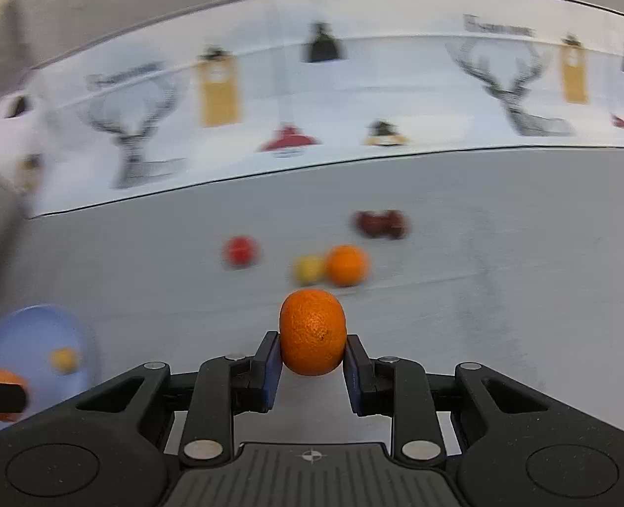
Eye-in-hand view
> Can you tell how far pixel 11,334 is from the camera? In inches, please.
12.0 in.
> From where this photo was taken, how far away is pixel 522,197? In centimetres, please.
37.7 cm.
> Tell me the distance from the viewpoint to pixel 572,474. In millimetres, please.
41 mm.
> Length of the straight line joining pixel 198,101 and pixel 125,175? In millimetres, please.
164 mm.
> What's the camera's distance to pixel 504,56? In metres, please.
0.485 m.
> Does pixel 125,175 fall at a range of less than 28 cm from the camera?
No.
